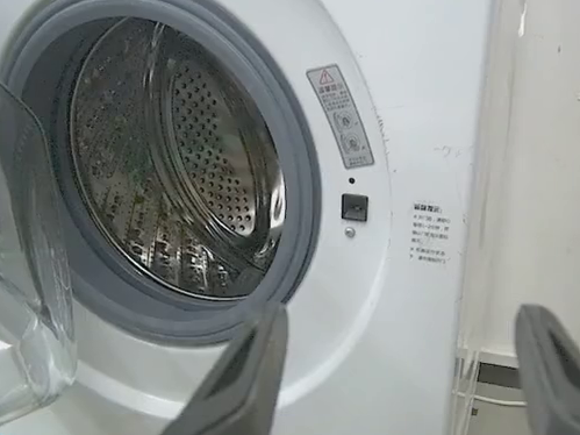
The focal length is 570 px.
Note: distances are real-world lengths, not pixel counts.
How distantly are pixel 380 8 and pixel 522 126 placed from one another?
546mm

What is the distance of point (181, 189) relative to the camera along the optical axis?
34.37 inches

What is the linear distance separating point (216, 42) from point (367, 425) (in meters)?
0.352

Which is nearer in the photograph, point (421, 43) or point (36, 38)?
point (421, 43)

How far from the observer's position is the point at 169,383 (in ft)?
2.016

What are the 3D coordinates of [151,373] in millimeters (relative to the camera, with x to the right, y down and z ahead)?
(-146, 167, 622)

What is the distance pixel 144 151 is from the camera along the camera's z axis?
31.46 inches

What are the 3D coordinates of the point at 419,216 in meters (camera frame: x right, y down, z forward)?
(0.099, -0.001, 0.435)

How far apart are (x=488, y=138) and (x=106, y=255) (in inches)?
17.19

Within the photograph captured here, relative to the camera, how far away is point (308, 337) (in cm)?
52.7

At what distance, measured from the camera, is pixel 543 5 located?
0.825 m

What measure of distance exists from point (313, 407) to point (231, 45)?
322 mm

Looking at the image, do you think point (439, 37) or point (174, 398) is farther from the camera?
point (174, 398)

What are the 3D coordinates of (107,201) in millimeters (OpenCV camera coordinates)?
(-213, -16, 727)

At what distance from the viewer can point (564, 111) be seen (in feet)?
2.775

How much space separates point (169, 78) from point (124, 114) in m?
0.081

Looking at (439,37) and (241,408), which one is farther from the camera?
(439,37)

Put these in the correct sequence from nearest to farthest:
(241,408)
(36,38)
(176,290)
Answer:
(241,408) < (36,38) < (176,290)

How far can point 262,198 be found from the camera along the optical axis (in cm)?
91.9

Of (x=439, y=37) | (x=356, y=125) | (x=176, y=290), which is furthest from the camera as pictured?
(x=176, y=290)

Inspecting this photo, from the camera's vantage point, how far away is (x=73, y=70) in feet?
2.061

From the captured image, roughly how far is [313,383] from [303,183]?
18.6 cm

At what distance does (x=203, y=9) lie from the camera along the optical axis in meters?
0.485
